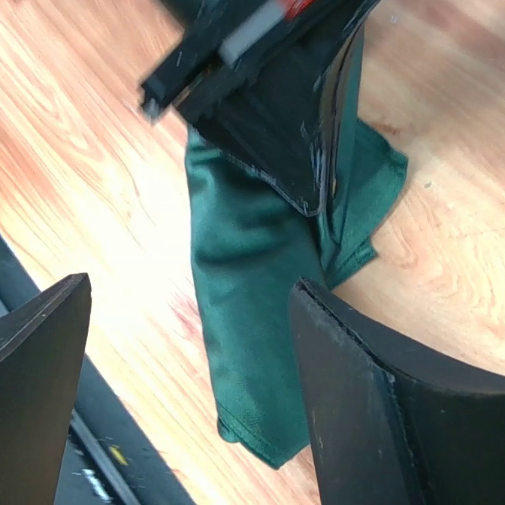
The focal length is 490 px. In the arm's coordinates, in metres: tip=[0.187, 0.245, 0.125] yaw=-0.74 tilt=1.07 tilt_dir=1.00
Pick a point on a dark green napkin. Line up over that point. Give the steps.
Dark green napkin: pixel (263, 246)
Spot straight below the gripper: (240, 297)
Gap right in the picture ≈ 0.010 m
Gap up in the picture ≈ 0.024 m
Picture right, in the arm's axes = (cos(yaw), sin(yaw)) = (cos(-0.74), sin(-0.74)) = (0.738, -0.674)
Picture up, in the arm's axes = (-sin(yaw), cos(yaw)) = (0.674, 0.738)
Move = gap right × picture right + gap up × picture up = 0.010 × (0.738, -0.674) + 0.024 × (0.674, 0.738) = (0.024, 0.011) m
New position = tip + move = (0.187, 0.245) + (0.024, 0.011) = (0.211, 0.256) m
Length of the move = √(0.024² + 0.011²) = 0.026 m
Lined up before the move (within 0.02 m)? 0.026 ≥ 0.02, so no
